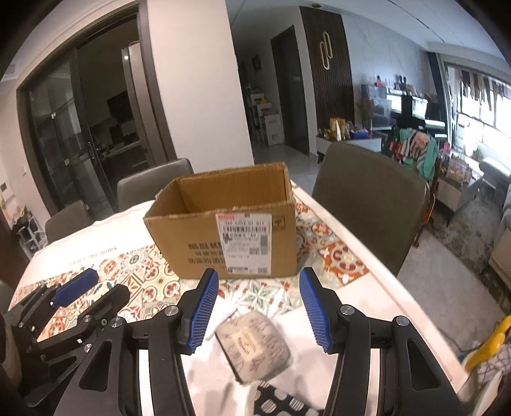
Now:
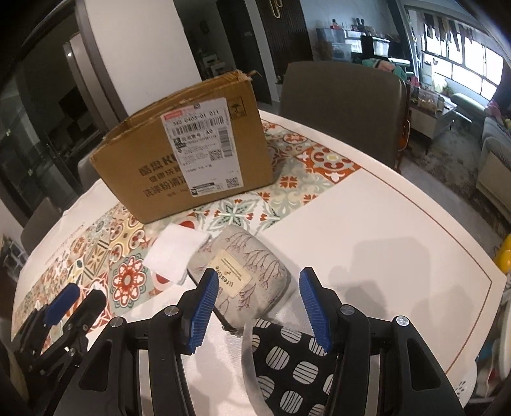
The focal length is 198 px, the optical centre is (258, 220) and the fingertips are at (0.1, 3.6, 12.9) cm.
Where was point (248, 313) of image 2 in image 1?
[255, 374]
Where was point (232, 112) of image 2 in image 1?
[274, 225]
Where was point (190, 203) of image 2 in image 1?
[224, 275]
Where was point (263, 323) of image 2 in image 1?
[265, 384]
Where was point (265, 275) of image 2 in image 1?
[273, 353]
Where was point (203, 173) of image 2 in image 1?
[241, 260]
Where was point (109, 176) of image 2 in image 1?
[160, 240]
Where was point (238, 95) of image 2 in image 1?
[282, 214]
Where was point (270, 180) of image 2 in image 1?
[293, 271]
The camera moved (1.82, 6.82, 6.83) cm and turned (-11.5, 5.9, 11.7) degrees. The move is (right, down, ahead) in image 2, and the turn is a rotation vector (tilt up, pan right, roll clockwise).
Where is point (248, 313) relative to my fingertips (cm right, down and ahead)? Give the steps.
Match in image 1: (255, 374)
Lens distortion: too large to triangulate
Depth by eye ≈ 15.4 cm
Right of the camera ≈ -0.8 cm
Down from the camera ≈ 7.8 cm
From the fingertips = (right, down, depth) − fingertips = (-0.8, 7.8, 15.4) − (0.1, 3.6, 12.9) = (-0.9, 4.2, 2.5) cm
Would the fingertips close on that exact spot? no
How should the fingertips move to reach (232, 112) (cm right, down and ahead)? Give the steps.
Match in image 1: (274, 225)
Lens distortion: too large to triangulate
Depth by eye ≈ 18.5 cm
Right of the camera ≈ -2.8 cm
Down from the camera ≈ -11.4 cm
From the fingertips = (right, down, depth) − fingertips = (-2.8, -11.4, 18.5) − (0.1, 3.6, 12.9) = (-2.9, -15.0, 5.6) cm
Would the fingertips close on that exact spot? no
